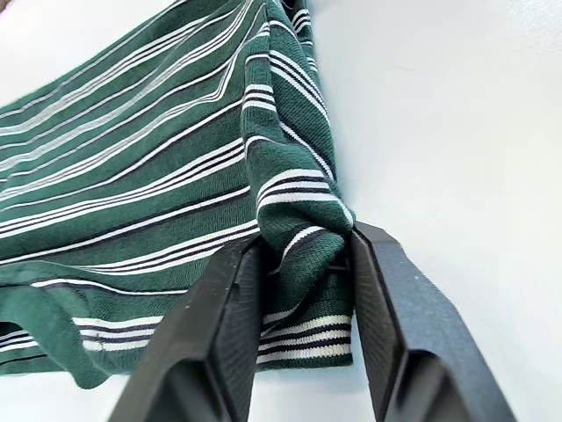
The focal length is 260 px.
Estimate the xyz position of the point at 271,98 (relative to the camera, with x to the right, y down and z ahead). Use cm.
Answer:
(-0.6, -5.3, 11.2)

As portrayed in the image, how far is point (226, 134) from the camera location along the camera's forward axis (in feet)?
0.463

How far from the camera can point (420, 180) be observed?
0.347 feet

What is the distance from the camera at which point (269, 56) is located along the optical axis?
119 millimetres

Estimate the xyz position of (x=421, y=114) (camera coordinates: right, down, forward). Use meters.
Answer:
(0.057, -0.046, 0.113)

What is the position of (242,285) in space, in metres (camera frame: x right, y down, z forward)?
(-0.011, 0.016, 0.067)

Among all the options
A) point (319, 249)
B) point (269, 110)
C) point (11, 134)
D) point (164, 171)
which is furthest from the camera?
point (11, 134)

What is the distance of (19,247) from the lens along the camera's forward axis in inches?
6.81

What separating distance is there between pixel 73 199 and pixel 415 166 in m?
0.207

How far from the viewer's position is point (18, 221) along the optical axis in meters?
0.182

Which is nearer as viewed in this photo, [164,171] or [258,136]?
[258,136]

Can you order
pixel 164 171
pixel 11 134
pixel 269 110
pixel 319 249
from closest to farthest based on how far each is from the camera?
1. pixel 319 249
2. pixel 269 110
3. pixel 164 171
4. pixel 11 134

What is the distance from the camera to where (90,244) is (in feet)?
0.517

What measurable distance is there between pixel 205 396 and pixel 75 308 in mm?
120

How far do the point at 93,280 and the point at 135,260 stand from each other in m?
0.027

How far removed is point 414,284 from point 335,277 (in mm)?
24

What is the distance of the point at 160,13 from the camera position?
19.6 centimetres

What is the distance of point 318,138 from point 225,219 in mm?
56

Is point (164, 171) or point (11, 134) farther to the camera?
point (11, 134)

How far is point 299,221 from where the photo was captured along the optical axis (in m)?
0.084

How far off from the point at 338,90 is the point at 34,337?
0.199m

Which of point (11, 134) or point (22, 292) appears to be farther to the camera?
point (11, 134)

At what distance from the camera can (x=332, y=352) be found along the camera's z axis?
8.0 centimetres
